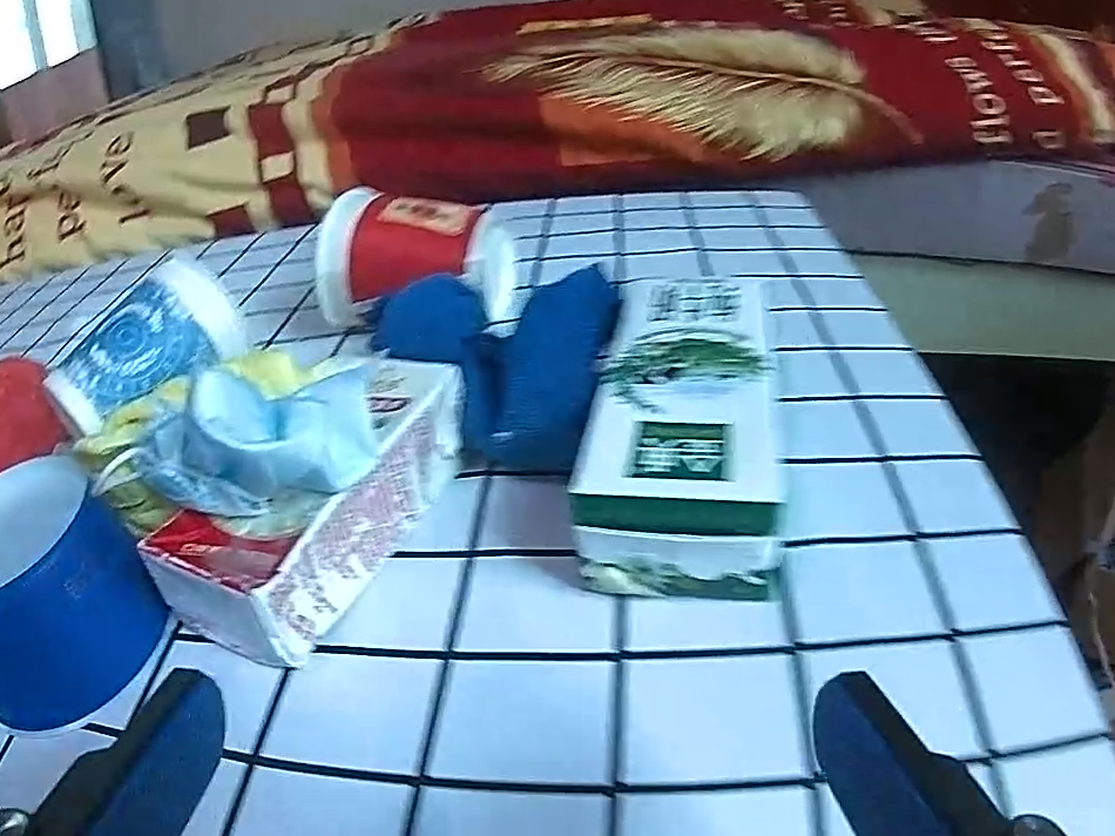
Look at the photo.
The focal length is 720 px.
gripper opening for the green-and-white box near x=674, y=490: 0.052 meters
the red-and-white box near x=263, y=595 z distance from camera: 0.173 meters
farther object (the green-and-white box near x=674, y=490 | the red bag near x=2, y=420): the red bag
straight-line distance the green-and-white box near x=674, y=490 to the red bag near x=2, y=420: 0.276 meters
